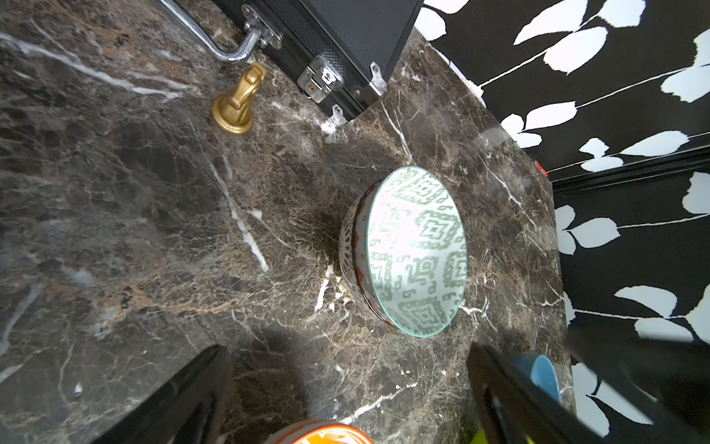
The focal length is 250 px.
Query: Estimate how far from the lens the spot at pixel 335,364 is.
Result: 21.2 centimeters
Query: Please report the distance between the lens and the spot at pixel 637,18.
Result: 36.3 centimeters
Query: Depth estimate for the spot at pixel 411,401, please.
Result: 25.6 centimeters
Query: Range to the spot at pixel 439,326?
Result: 18.6 centimeters
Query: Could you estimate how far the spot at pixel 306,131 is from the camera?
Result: 23.3 centimeters
